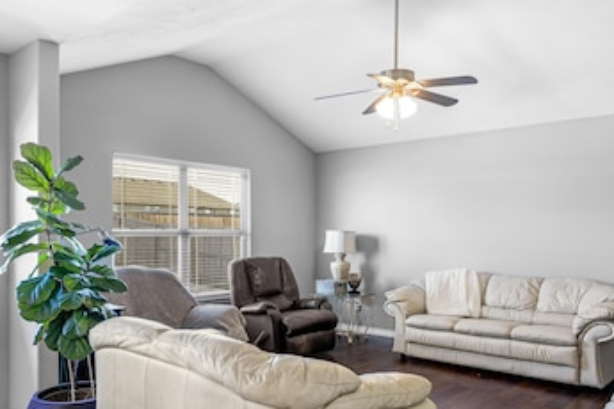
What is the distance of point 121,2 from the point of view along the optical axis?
314 cm

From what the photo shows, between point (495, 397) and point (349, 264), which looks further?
point (349, 264)

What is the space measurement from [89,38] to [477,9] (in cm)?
295

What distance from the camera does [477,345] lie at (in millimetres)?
5174

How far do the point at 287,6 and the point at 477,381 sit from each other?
3654 mm

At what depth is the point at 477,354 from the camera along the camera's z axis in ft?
17.1

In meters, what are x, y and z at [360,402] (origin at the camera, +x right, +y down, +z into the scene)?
(0.20, 0.72, 1.92)

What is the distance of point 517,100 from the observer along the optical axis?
218 inches

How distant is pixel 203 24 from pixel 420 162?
3.54 metres

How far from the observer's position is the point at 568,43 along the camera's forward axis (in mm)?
4615

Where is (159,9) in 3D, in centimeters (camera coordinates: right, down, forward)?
(-87, -115, 334)

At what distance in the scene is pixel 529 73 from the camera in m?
5.13

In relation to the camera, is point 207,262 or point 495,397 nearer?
point 495,397

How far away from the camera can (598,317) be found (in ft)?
14.8

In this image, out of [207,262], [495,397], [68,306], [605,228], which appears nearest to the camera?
[68,306]

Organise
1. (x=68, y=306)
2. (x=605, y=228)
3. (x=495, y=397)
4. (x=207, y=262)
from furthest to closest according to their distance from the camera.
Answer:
(x=207, y=262) > (x=605, y=228) > (x=495, y=397) > (x=68, y=306)

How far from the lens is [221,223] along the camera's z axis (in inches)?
261

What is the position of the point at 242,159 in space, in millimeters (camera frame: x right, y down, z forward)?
(-774, -539, 6755)

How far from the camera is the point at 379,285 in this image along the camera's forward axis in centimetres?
703

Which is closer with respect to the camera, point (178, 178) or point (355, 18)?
point (355, 18)

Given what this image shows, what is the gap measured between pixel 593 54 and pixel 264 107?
3.79 m

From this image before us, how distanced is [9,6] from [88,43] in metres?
0.77

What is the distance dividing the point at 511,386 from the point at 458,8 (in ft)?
10.8
